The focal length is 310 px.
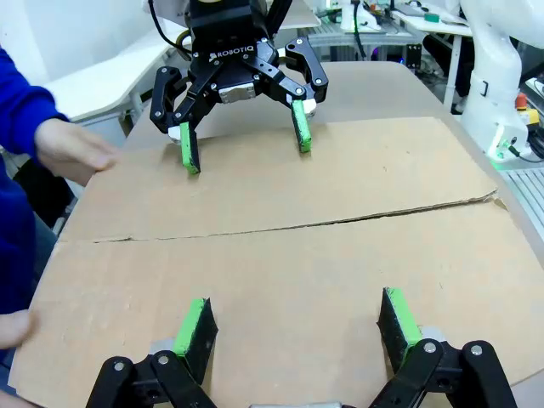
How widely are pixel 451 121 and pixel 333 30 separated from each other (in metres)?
1.233

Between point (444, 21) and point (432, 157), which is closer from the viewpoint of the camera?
point (432, 157)

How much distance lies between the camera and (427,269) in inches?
6.05

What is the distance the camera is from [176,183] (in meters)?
0.245

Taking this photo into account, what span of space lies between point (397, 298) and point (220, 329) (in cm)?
8.8

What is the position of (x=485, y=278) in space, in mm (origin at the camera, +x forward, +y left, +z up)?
(139, -118, -38)

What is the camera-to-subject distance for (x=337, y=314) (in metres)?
0.145

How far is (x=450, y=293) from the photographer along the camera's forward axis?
13.7cm

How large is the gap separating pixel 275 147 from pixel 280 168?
3.2 cm

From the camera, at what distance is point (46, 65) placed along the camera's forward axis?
122.7 centimetres

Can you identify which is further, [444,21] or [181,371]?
[444,21]

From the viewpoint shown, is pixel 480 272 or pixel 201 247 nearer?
pixel 480 272

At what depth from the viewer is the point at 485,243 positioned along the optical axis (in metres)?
0.155

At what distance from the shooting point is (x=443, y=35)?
1.461 meters

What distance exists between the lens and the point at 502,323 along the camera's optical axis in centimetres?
11.8

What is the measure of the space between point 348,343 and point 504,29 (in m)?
0.635

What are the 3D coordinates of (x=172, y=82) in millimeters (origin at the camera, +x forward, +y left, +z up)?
(250, 88, 112)

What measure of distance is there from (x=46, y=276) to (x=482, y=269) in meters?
0.288

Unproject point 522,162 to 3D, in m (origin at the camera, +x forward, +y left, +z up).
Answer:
(0.546, -0.584, 0.107)

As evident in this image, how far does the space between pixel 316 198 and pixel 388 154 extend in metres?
0.079

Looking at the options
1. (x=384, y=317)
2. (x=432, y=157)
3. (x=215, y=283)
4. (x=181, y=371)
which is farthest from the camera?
(x=432, y=157)

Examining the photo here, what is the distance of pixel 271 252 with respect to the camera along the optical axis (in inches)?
7.20

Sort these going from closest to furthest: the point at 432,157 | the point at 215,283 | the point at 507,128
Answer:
the point at 215,283 < the point at 432,157 < the point at 507,128
